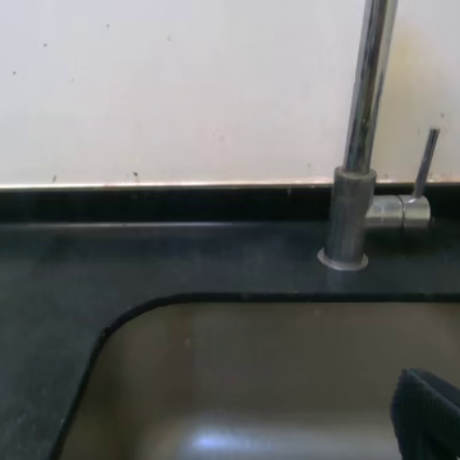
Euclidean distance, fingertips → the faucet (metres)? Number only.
0.33
